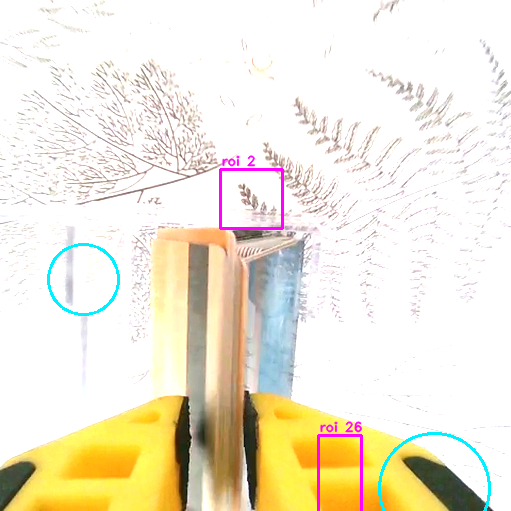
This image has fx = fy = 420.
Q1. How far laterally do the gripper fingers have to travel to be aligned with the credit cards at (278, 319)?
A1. The side offset from the fingertips to the credit cards at (278, 319) works out to 26 millimetres right.

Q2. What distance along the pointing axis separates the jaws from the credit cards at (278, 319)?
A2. The approach-axis offset between the TCP and the credit cards at (278, 319) is 69 millimetres.

